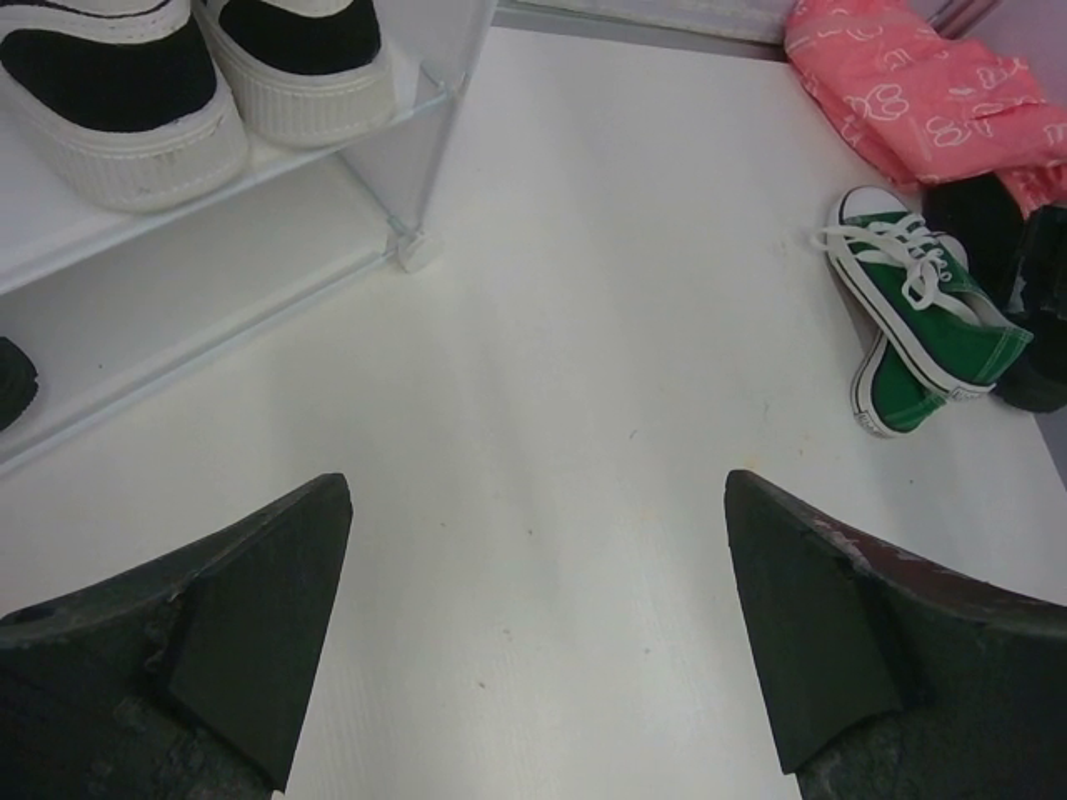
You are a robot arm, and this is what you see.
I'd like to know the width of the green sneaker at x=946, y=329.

3.4 inches

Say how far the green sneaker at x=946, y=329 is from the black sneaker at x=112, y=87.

22.9 inches

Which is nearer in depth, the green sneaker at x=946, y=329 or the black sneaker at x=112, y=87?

The black sneaker

